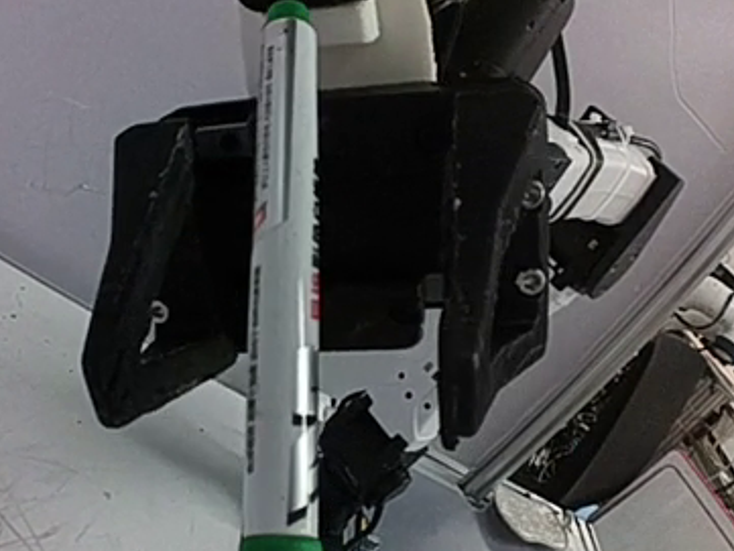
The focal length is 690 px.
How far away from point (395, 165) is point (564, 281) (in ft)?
1.262

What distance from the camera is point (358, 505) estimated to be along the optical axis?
24.03 inches

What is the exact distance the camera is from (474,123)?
146mm

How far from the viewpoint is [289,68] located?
0.378 feet

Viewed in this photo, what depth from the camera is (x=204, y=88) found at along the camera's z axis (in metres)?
0.650

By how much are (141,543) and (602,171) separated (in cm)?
44.6

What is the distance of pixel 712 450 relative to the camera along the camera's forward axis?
3178 mm

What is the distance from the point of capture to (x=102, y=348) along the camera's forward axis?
0.117 meters

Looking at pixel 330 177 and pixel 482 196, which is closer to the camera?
pixel 482 196

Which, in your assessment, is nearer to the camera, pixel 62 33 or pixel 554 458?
pixel 62 33

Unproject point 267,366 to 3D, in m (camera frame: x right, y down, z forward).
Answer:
(-0.013, 0.012, 0.090)

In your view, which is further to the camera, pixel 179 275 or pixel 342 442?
pixel 342 442

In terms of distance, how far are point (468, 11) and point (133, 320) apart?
15.7 cm

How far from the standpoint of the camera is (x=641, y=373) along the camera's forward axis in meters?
1.239

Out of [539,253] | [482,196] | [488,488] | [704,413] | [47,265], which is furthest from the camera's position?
[704,413]

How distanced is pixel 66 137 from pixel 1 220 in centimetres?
12.7

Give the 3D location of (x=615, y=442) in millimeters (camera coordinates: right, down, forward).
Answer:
(506, 330, 1317)

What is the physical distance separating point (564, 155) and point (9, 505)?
45.9cm

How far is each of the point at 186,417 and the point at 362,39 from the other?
58.8 cm

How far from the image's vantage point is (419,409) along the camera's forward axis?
1.858 feet

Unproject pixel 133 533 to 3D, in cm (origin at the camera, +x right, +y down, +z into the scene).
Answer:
(-19.0, 21.5, 52.3)

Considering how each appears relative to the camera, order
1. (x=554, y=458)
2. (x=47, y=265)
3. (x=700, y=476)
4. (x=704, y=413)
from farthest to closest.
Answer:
(x=704, y=413)
(x=700, y=476)
(x=554, y=458)
(x=47, y=265)

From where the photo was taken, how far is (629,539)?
1.562 meters
